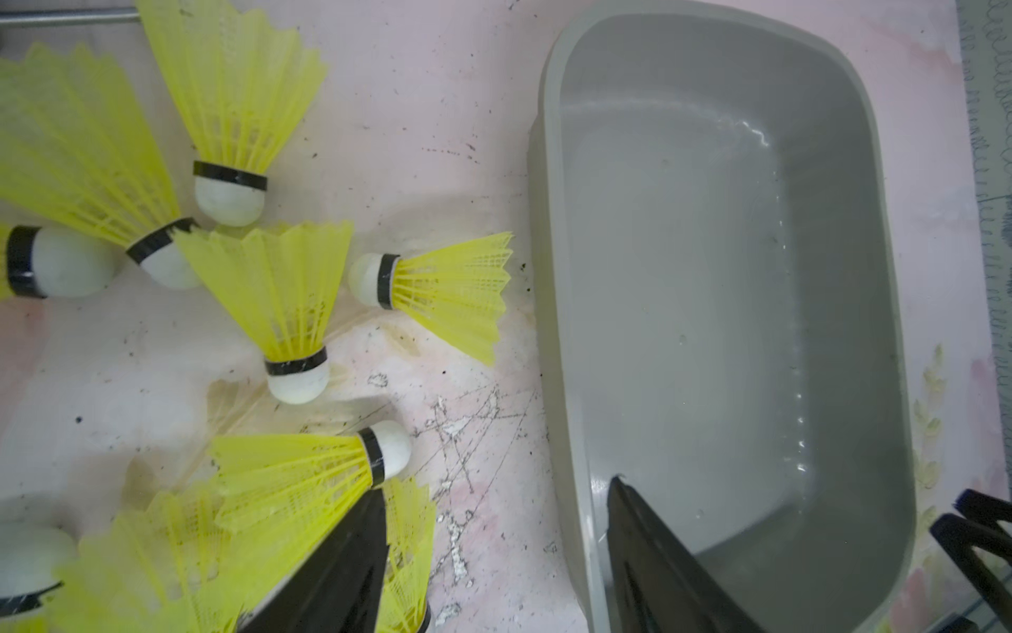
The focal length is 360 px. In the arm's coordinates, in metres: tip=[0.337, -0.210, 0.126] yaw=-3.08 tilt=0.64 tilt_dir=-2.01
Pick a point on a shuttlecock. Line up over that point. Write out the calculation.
Shuttlecock: at (82, 165)
Spot straight below the gripper: (432, 421)
Gap right in the image ≈ -0.131 m
Gap up in the image ≈ 0.100 m
Image right, in the arm's axes = (cos(yaw), sin(yaw)) = (cos(-3.08), sin(-3.08)) = (-0.998, -0.062)
Image up, in the arm's axes = (-sin(yaw), cos(yaw)) = (0.062, -0.998)
Move = gap right * image right + gap up * image up = -0.131 * (-0.998, -0.062) + 0.100 * (0.062, -0.998) = (0.137, -0.092) m
Target = tip + move = (0.337, -0.210) + (0.137, -0.092) = (0.474, -0.302) m
Distance to move = sqrt(0.137^2 + (-0.092)^2) = 0.165 m
Already lined up (within 0.02 m)? 0.165 >= 0.02, so no
